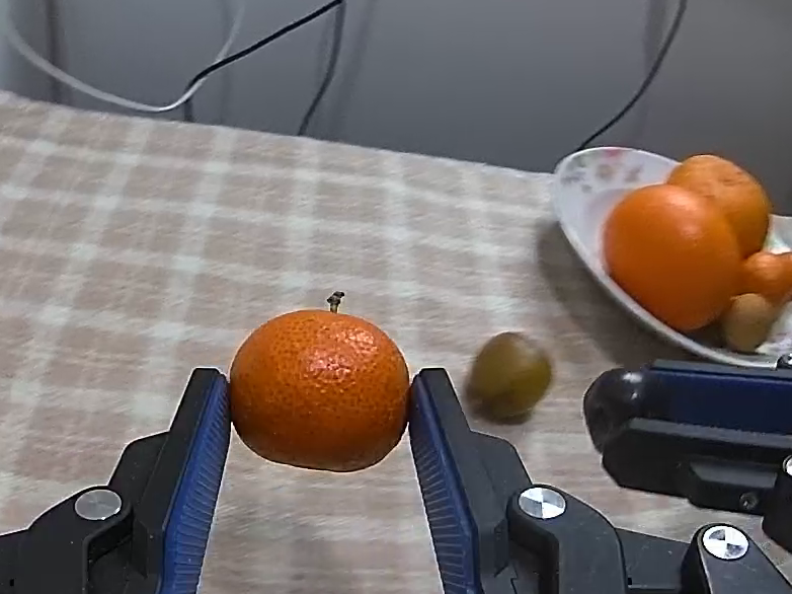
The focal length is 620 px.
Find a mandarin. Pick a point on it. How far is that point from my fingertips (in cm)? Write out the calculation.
Where the fingertips would meet: at (319, 387), depth ≈ 13.1 cm
Mandarin: at (320, 391), depth ≈ 11.1 cm
Ahead = object depth − fingertip depth = 11.1 − 13.1 = -2.0 cm
Right of the fingertips ≈ 0.0 cm
Down from the fingertips ≈ -0.4 cm
Straight-line distance = √(ahead² + right² + down²) = √((-2.0)² + 0.0² + (-0.4)²) = 2.0 cm
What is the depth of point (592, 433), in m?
0.143
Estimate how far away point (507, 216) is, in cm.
34.1
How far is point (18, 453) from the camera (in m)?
0.185
